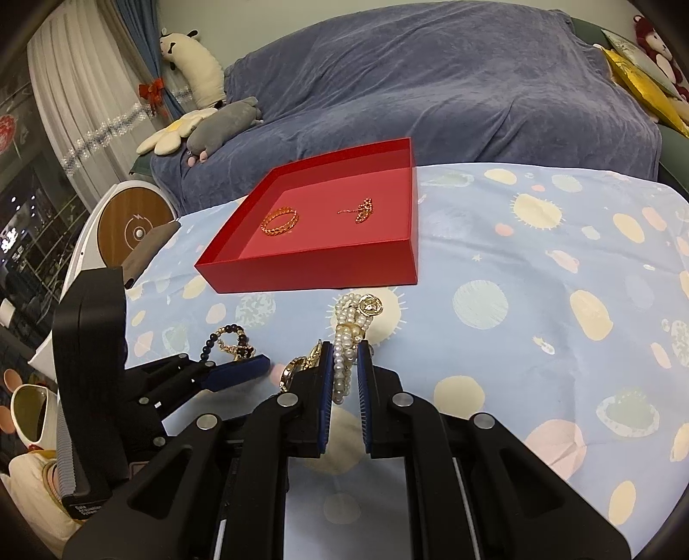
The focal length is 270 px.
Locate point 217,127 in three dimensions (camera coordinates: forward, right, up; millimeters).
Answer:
(1007, -606, 727)

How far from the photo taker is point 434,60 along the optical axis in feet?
2.53

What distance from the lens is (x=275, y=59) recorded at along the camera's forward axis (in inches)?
42.42

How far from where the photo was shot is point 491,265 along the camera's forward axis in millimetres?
211

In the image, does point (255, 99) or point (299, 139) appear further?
point (255, 99)

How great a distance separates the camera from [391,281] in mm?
226

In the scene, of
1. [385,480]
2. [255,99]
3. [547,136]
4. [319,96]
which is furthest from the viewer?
[255,99]

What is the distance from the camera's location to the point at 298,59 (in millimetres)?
1039

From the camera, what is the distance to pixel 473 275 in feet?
0.69

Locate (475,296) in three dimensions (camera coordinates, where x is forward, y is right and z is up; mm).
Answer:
(197, 106, -14)

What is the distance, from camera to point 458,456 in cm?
6.1

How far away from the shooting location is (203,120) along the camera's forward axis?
3.356ft

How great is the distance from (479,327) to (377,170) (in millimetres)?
299

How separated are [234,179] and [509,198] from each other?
39.24 inches

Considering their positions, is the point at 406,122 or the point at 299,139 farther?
the point at 299,139

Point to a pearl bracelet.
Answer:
(349, 340)

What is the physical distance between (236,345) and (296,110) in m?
1.21

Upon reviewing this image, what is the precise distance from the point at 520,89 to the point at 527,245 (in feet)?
2.75
